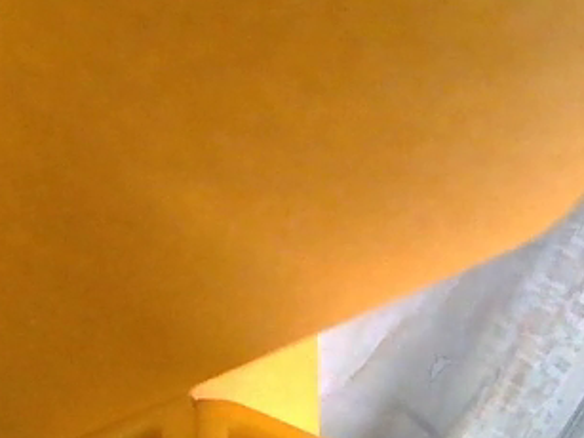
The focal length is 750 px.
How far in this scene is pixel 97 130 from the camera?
0.076 metres

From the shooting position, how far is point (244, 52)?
0.086m

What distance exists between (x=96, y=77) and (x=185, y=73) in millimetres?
11

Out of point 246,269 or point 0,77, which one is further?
point 246,269

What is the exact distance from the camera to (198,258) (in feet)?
0.295

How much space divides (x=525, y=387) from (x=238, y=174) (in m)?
0.265

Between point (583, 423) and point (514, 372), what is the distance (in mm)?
393

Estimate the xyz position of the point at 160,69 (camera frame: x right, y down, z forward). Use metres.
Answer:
(-0.014, -0.016, 0.080)

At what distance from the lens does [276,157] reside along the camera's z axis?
0.094 meters

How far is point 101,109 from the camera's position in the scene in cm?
7.6

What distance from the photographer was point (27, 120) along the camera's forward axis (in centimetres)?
7.0

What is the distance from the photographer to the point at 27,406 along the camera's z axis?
0.076 m

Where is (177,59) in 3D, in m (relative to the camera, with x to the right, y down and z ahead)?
(-0.013, -0.017, 0.081)

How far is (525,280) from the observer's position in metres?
0.239

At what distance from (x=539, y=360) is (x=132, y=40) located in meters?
0.284

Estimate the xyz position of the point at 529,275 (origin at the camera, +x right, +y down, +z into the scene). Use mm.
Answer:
(71, 16, 241)

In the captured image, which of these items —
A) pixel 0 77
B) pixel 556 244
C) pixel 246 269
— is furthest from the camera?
pixel 556 244

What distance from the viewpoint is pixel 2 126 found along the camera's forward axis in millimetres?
68

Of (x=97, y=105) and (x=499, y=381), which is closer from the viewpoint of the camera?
(x=97, y=105)

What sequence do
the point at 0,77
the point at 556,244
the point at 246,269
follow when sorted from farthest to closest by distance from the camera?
1. the point at 556,244
2. the point at 246,269
3. the point at 0,77
